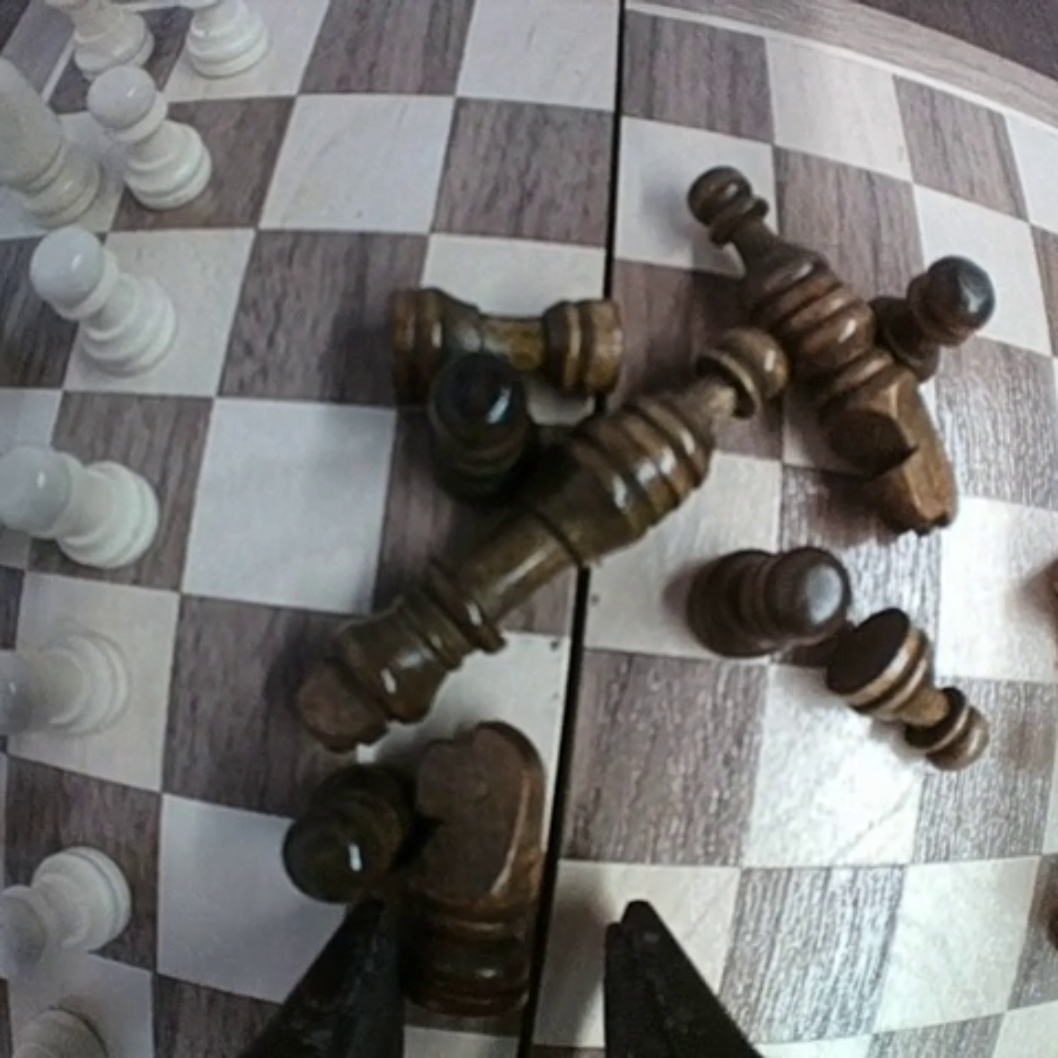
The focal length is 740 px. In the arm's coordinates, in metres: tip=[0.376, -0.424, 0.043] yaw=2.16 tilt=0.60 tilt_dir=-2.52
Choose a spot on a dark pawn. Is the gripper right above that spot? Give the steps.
Dark pawn: pixel (757, 605)
Spot straight below the gripper: (504, 935)
Gap right in the image ≈ 0.030 m
Gap up in the image ≈ 0.045 m
Image right, in the arm's axes = (cos(yaw), sin(yaw)) = (cos(2.16), sin(2.16)) = (-0.556, 0.831)
Image up, in the arm's axes = (-sin(yaw), cos(yaw)) = (-0.831, -0.556)
Move = gap right · image right + gap up · image up = 0.030 · (-0.556, 0.831) + 0.045 · (-0.831, -0.556) = (-0.054, 0.000) m
Goal = tip + move = (0.376, -0.424) + (-0.054, 0.000) = (0.322, -0.424) m
Distance to move = √((-0.054)² + 0.000²) = 0.054 m
Lined up (within 0.02 m)? 0.054 ≥ 0.02, so no
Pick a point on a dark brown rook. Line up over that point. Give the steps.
Dark brown rook: pixel (571, 347)
Spot straight below the gripper: (504, 935)
Gap right in the image ≈ 0.009 m
Gap up in the image ≈ 0.080 m
Image right, in the arm's axes = (cos(yaw), sin(yaw)) = (cos(2.16), sin(2.16)) = (-0.556, 0.831)
Image up, in the arm's axes = (-sin(yaw), cos(yaw)) = (-0.831, -0.556)
Move = gap right · image right + gap up · image up = 0.009 · (-0.556, 0.831) + 0.080 · (-0.831, -0.556) = (-0.071, -0.037) m
Goal = tip + move = (0.376, -0.424) + (-0.071, -0.037) = (0.305, -0.461) m
Distance to move = √((-0.071)² + (-0.037)²) = 0.080 m
Lined up already (within 0.02 m)? 0.080 ≥ 0.02, so no
